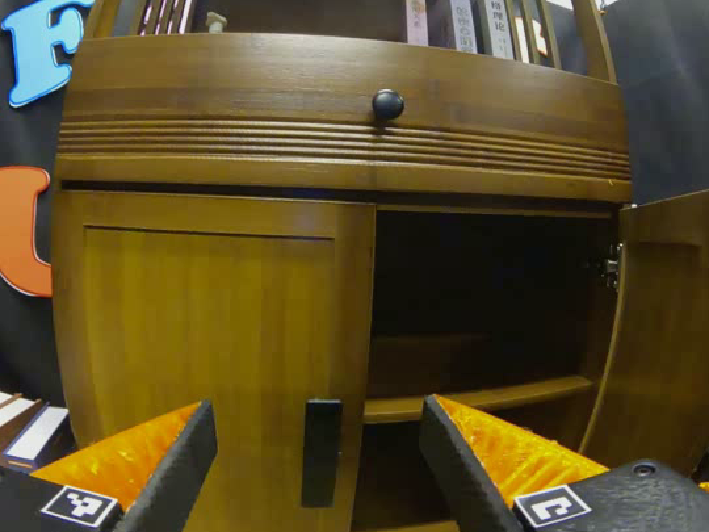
Query: How far off is the round black knob at column 387, row 104 from the point at column 645, row 80 (inches)?
Result: 42.6 in
Query: how far past the point at column 285, row 126 is the shelf at column 479, row 396, depth-wise
Report lengths in inches.
Result: 3.9 in
Query: So how far away from us is the round black knob at column 387, row 104 in this picture (inches)?
Result: 11.6 in
Query: What is the distance between the black handle at column 321, row 453 and the point at column 332, row 298, measured point to point (inches)?
Result: 6.5 in
Query: Let me know the depth of the black handle at column 321, row 453. Report lengths in inches.
Result: 13.6 in
Query: Is the point at column 634, row 72 further away from the camera than the wooden shoe cabinet at column 335, row 137?
Result: yep
Query: Depth comparison between the point at column 645, row 80 and the point at column 66, row 263: which is farther?
Result: the point at column 645, row 80
Query: What distance separates the point at column 625, row 378 from the camera (inches)?
Result: 14.1 in
